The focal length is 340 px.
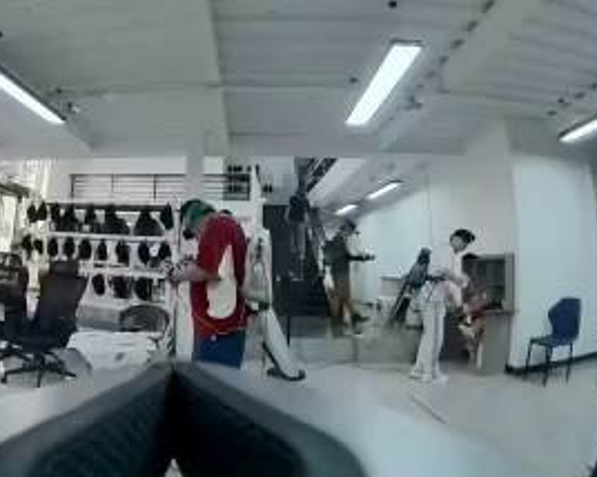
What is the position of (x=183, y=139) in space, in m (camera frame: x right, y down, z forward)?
(-1.478, -1.331, 4.148)

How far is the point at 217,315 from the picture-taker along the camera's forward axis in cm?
172.5

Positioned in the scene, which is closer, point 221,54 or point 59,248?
point 221,54

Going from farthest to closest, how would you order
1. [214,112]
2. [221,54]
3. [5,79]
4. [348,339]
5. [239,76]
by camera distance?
1. [348,339]
2. [214,112]
3. [239,76]
4. [221,54]
5. [5,79]

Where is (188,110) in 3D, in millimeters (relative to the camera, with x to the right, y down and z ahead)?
(-1178, -1450, 3442)

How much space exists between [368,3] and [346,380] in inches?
135.11

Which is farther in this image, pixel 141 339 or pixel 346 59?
pixel 346 59

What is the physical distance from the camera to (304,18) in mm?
2166

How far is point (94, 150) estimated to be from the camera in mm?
3881

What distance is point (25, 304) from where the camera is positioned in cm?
236.9

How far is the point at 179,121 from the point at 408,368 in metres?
4.03

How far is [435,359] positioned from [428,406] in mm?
778

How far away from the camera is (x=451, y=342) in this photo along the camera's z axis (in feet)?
14.54

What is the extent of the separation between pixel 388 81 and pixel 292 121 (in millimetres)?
1832

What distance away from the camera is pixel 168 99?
314.1 cm

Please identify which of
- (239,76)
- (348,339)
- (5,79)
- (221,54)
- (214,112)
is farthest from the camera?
(348,339)

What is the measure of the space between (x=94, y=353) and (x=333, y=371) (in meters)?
2.90

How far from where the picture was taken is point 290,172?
17.393 feet

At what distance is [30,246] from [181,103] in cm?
258.2

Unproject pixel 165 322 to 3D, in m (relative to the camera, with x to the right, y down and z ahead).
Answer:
(-1.355, 0.925, 3.340)

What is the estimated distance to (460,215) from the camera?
185.26 inches

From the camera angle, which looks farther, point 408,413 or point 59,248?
point 59,248

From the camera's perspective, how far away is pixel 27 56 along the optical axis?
1970 millimetres
